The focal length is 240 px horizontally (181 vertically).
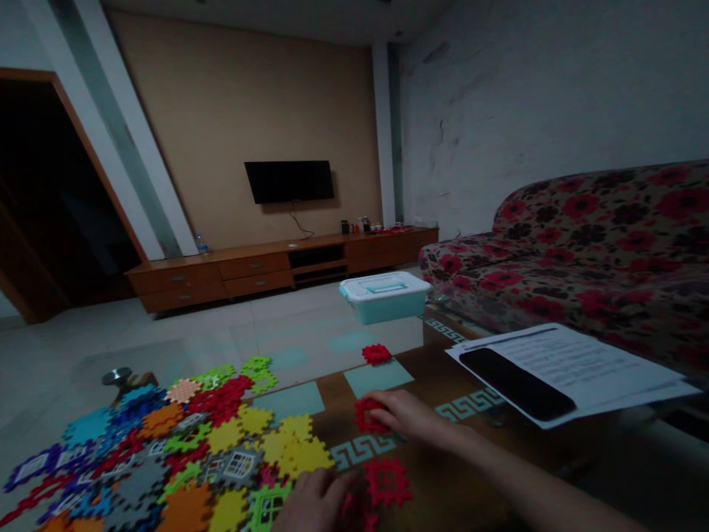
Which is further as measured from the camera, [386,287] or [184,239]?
[184,239]

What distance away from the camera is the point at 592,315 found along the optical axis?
2.795 ft

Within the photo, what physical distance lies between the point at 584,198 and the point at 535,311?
88.0 cm

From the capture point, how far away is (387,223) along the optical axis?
8.893 ft

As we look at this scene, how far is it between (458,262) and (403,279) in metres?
0.611

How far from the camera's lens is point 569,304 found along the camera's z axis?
2.927ft

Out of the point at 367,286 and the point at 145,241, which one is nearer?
the point at 367,286

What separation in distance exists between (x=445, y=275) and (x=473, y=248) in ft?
0.883

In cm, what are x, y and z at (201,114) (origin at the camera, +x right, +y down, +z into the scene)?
(-111.1, -145.9, 162.5)

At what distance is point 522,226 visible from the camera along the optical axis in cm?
151.2

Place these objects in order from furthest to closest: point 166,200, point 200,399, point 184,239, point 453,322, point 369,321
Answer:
point 184,239 > point 166,200 > point 453,322 > point 369,321 > point 200,399

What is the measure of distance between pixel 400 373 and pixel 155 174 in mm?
2172

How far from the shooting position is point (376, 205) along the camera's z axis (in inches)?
103.77

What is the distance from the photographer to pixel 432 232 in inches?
92.72

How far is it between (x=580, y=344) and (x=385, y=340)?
610 mm

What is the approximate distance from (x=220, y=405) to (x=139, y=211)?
2030mm

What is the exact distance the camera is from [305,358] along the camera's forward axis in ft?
2.126

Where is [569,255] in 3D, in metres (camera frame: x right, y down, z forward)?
(1.159, -0.076, 1.360)

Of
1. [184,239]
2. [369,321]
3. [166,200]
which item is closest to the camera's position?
[369,321]

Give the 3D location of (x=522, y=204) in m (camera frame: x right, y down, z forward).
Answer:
(1.035, -0.502, 1.528)

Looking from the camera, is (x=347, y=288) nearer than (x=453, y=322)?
Yes

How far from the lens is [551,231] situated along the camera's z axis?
4.688ft

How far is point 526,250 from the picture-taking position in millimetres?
1466
